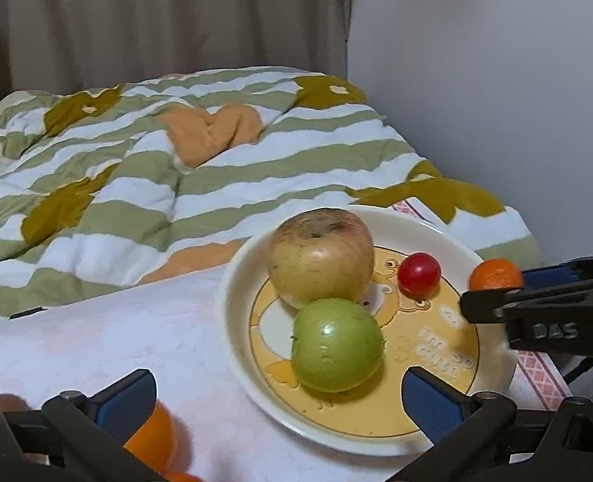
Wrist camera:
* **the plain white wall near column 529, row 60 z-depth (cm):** 64.4
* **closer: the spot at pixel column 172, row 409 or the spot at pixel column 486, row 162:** spot at pixel column 172, row 409
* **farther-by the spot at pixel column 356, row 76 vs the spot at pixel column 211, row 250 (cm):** 71.3
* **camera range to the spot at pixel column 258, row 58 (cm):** 134.7
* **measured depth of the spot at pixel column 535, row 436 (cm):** 8.2
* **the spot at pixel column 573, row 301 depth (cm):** 12.7
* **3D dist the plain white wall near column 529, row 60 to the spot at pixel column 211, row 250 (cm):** 67.3
